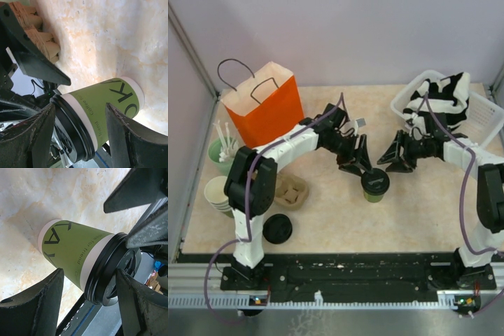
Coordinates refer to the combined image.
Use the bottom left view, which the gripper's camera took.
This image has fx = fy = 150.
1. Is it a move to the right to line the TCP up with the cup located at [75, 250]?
no
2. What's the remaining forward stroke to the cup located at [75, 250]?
0.9 inches
